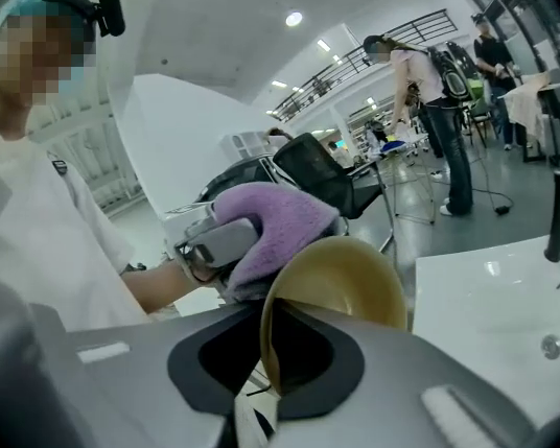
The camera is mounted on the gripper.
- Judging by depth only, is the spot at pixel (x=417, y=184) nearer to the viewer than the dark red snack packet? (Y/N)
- no dark red snack packet visible
- What's the distance to the spot at pixel (x=372, y=231) from the camera position?
- about 1.40 m
- In this image, is the spot at pixel (x=191, y=109) over 1 m away from the camera? (Y/N)
- Y
- What's the depth of the tan bowl in this frame?
- about 0.14 m
